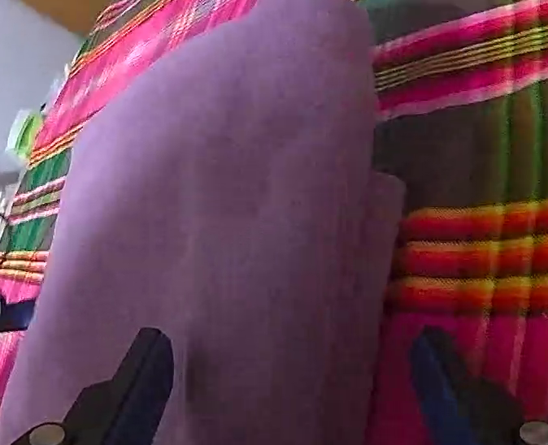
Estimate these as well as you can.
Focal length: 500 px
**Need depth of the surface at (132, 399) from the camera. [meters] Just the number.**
0.094

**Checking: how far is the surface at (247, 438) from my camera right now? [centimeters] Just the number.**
11.4

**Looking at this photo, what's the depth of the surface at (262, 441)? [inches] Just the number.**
4.5

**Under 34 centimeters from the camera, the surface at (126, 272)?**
Yes

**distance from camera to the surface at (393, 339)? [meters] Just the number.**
0.135

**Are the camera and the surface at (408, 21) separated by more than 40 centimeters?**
No

